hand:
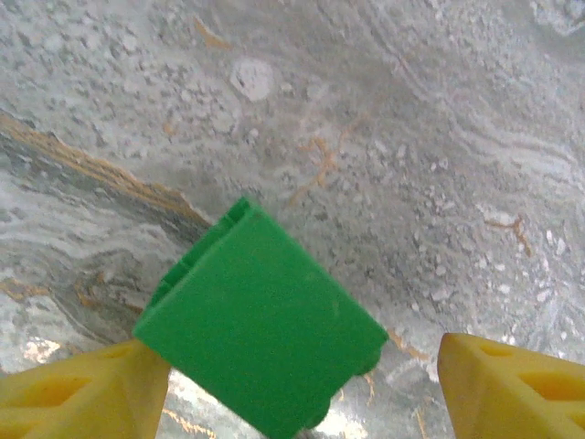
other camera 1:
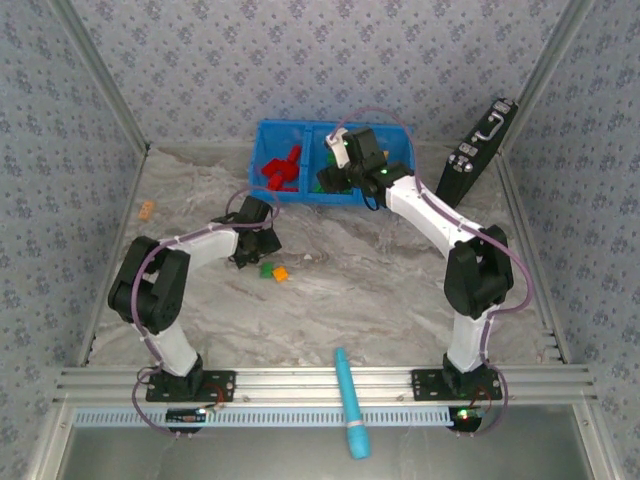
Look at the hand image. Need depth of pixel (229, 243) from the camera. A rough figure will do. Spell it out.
seven centimetres
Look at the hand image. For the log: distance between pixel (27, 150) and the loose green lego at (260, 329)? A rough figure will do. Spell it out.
seven centimetres
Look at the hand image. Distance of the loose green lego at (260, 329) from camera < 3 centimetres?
no
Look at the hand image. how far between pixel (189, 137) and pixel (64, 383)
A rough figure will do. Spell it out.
six centimetres
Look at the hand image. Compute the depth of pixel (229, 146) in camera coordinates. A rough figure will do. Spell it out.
nine centimetres
